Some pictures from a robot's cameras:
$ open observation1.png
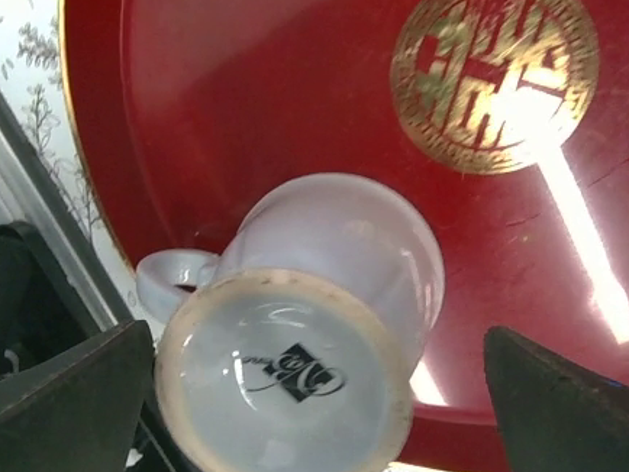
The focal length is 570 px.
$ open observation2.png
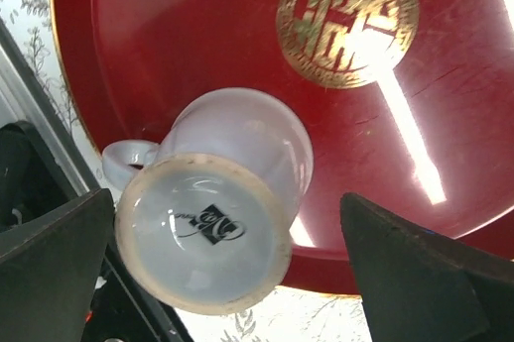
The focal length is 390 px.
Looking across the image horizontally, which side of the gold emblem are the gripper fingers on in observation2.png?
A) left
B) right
A
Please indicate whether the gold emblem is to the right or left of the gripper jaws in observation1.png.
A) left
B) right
B
